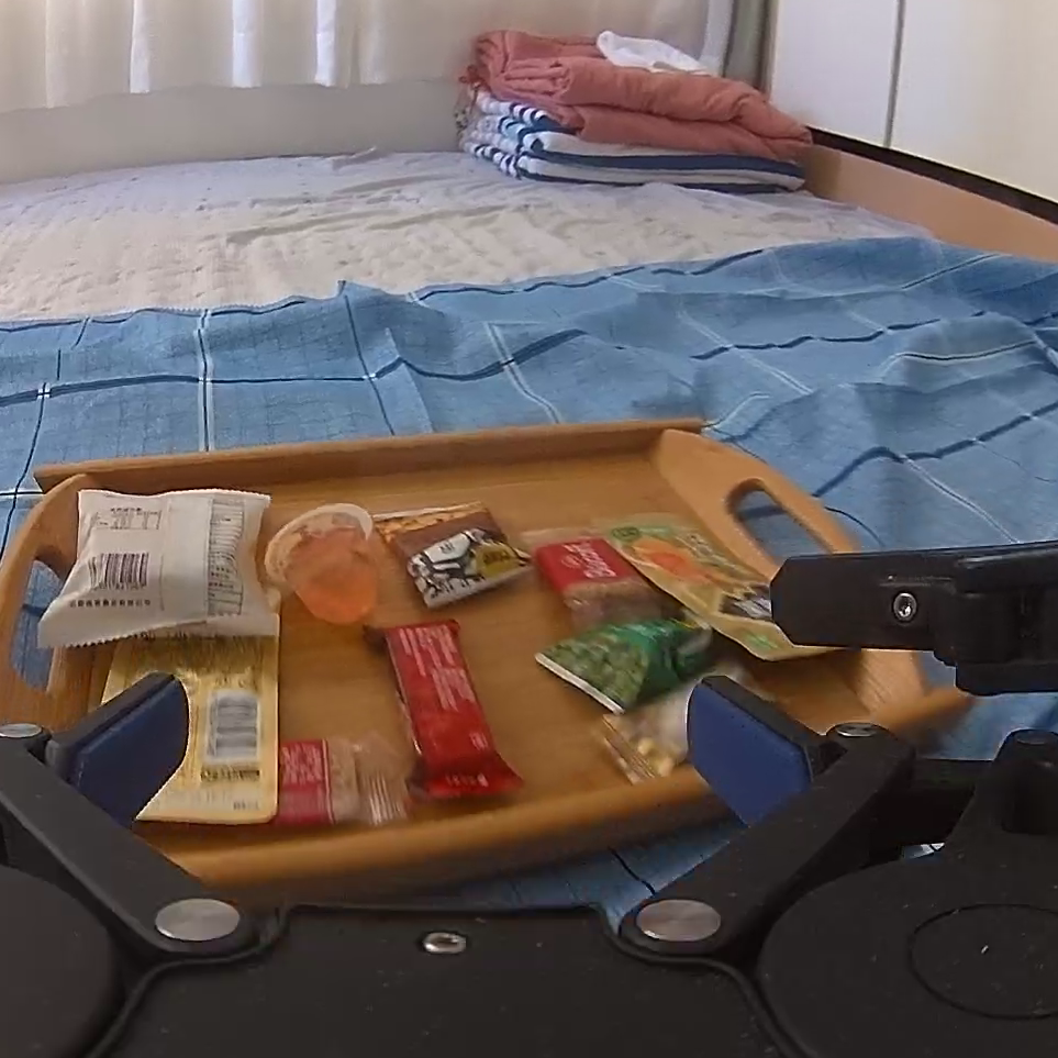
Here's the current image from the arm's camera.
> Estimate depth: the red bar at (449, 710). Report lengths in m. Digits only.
0.270
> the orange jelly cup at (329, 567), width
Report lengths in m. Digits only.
0.046
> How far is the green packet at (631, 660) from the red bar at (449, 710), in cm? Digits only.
6.9
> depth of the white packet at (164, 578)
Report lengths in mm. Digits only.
299
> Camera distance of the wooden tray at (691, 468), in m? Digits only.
0.438
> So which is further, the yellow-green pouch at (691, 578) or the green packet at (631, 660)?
yellow-green pouch
